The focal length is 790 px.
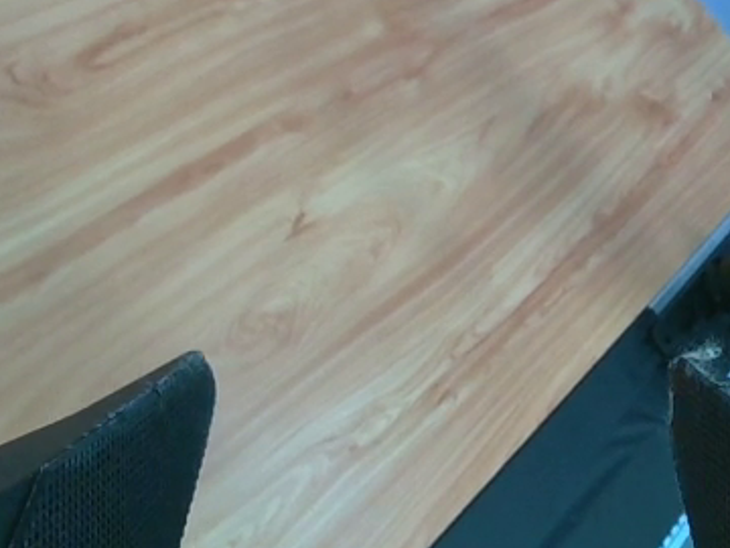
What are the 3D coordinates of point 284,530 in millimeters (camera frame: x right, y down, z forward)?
(-44, 142, 446)

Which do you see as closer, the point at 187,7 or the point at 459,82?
the point at 187,7

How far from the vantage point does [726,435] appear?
11.5 cm

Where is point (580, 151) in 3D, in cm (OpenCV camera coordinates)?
(17.5, -10.0, 62.8)

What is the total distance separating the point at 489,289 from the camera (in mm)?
551

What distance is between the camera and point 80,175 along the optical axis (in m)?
0.474

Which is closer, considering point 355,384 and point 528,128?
point 355,384

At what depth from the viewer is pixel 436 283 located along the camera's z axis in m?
0.536

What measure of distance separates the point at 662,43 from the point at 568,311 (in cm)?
31.1

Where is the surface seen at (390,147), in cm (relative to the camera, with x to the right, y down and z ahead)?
(1.9, -9.0, 56.0)

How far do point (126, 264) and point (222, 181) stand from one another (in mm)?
80

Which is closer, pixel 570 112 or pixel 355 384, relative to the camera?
pixel 355 384

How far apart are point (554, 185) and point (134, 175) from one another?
0.308m

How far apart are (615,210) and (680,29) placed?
0.238 meters

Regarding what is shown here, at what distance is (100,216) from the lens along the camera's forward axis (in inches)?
18.49

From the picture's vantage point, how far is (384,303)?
0.517 meters

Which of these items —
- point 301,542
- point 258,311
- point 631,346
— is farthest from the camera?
point 631,346

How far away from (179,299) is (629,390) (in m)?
0.319

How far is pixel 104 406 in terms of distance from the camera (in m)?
0.117

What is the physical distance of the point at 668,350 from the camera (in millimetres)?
579

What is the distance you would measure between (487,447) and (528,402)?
46 mm

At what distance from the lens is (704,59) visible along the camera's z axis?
73.1 centimetres

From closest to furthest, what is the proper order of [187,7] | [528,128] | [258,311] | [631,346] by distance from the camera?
[258,311] < [187,7] < [631,346] < [528,128]
